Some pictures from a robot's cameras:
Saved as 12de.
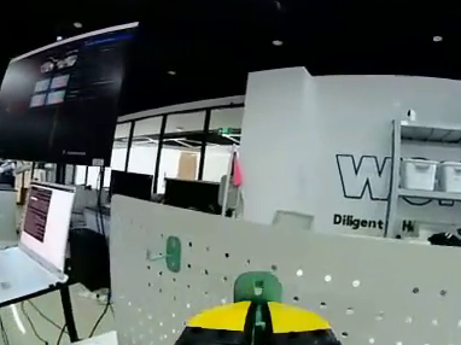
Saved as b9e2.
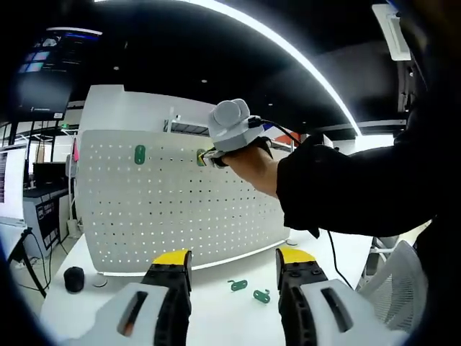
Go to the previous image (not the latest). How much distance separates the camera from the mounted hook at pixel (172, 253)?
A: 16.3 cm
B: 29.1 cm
B
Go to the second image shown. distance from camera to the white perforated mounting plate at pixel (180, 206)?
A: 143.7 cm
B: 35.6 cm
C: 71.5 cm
B
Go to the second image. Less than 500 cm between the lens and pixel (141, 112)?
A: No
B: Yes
B
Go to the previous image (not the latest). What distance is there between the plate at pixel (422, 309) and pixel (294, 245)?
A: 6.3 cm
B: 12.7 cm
B
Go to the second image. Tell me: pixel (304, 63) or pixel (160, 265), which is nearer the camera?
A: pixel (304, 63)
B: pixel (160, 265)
B
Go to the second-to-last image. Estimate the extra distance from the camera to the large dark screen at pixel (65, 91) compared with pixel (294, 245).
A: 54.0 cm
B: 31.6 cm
B
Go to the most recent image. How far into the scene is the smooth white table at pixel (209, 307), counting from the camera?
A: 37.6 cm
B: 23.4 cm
B
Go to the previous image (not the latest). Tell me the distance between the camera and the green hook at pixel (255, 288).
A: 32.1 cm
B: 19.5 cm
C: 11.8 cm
C
